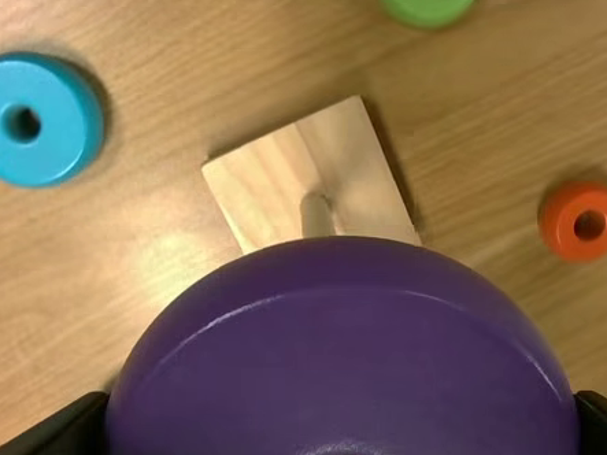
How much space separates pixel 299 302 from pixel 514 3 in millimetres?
250

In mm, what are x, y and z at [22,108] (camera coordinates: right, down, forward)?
(-130, -55, 256)

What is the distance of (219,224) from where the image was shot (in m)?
0.287

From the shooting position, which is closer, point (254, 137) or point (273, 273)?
point (273, 273)

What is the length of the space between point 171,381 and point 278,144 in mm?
197

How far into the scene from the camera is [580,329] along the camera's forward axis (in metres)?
0.310

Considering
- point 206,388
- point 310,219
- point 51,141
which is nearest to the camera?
point 206,388

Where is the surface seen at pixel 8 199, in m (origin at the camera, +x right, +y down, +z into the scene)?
(-0.150, -0.014, 0.281)

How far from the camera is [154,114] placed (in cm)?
27.2

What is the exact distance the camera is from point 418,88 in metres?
0.271

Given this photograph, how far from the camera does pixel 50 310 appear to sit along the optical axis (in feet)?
0.977

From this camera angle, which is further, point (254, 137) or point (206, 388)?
point (254, 137)

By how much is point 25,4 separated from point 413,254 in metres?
0.254

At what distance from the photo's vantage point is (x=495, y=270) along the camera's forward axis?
299 millimetres

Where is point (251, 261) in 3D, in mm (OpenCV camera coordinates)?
(-8, 5, 81)

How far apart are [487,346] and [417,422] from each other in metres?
0.014

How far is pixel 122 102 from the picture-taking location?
0.270m

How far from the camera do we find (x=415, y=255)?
7.8 cm

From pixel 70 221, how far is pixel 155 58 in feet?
0.312

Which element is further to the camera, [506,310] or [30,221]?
[30,221]

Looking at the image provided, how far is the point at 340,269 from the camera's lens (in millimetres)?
72

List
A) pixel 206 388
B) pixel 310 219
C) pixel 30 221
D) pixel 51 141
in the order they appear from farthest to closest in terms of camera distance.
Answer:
pixel 30 221 > pixel 51 141 > pixel 310 219 > pixel 206 388

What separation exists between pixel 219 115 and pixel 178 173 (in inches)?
1.44
